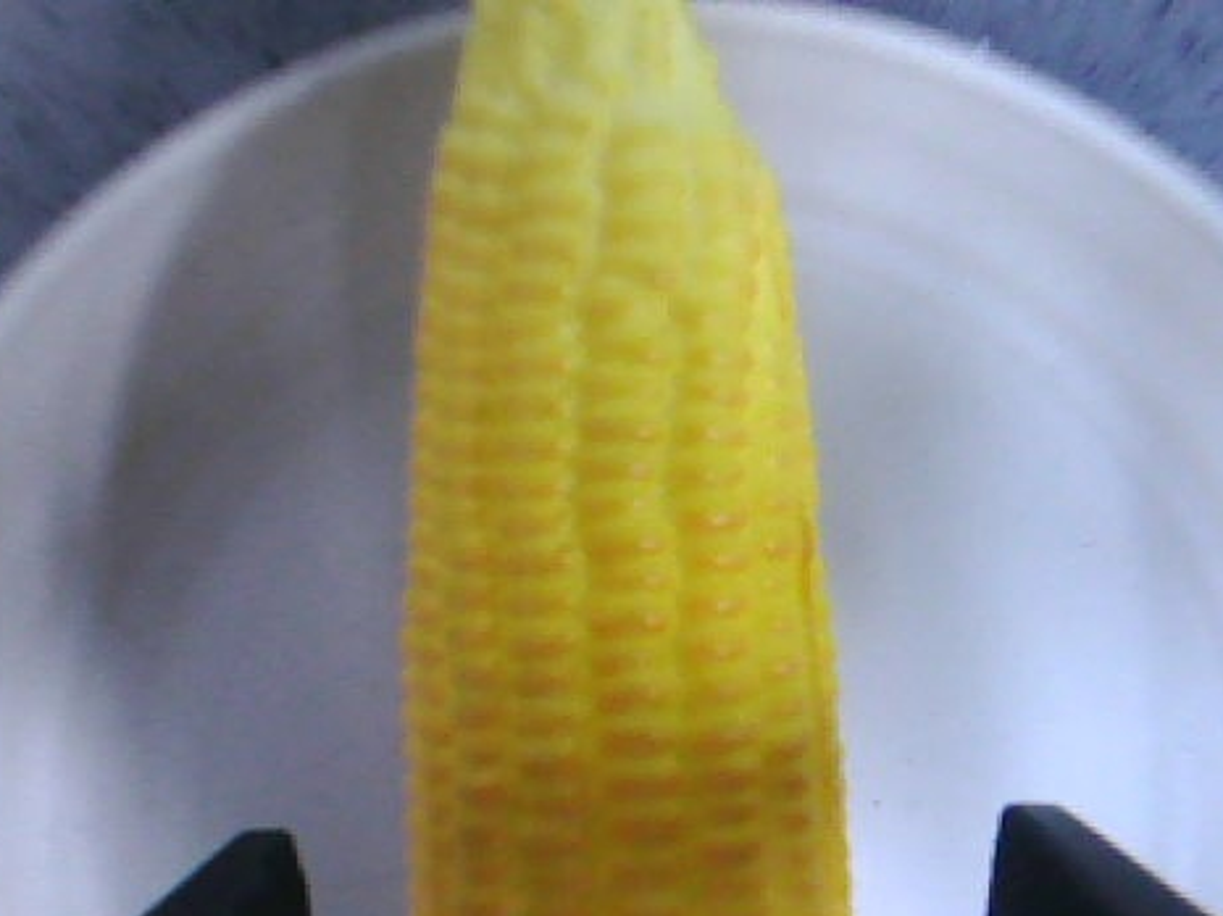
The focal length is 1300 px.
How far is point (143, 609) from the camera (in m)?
0.172
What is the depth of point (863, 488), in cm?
17.2
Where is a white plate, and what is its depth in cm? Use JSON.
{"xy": [1158, 580], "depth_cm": 16.6}
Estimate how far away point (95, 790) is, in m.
0.173
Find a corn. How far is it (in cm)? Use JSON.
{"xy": [632, 883], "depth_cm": 11.5}
